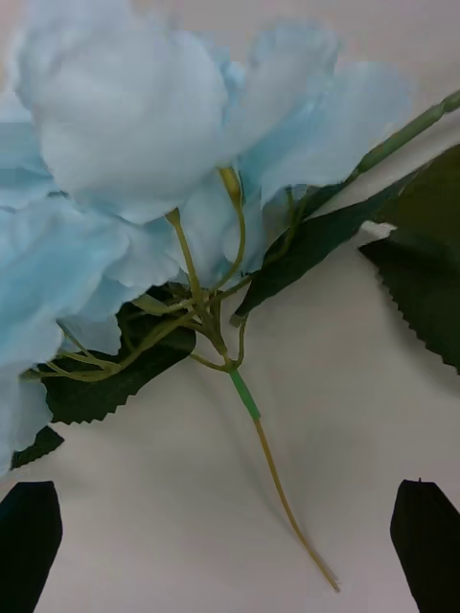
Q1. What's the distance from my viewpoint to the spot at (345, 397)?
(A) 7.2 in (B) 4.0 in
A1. (A) 7.2 in

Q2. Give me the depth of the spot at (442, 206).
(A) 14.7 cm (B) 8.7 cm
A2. (A) 14.7 cm

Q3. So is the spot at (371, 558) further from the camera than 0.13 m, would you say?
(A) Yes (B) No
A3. (A) Yes

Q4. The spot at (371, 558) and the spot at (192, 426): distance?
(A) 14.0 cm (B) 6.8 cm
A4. (A) 14.0 cm

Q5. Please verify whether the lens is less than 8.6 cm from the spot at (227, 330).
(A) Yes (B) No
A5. (B) No

